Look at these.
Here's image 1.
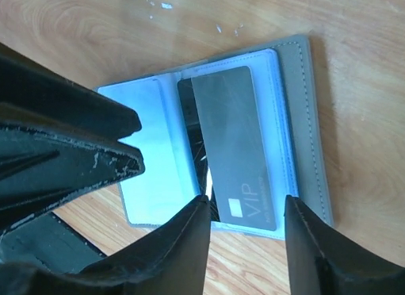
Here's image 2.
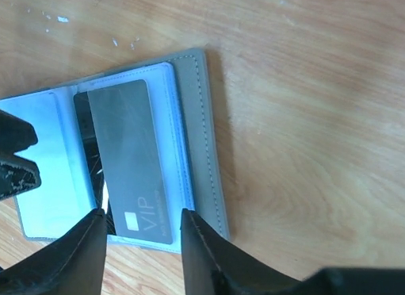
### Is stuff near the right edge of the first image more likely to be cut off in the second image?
no

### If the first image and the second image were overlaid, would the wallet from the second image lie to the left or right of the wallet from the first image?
left

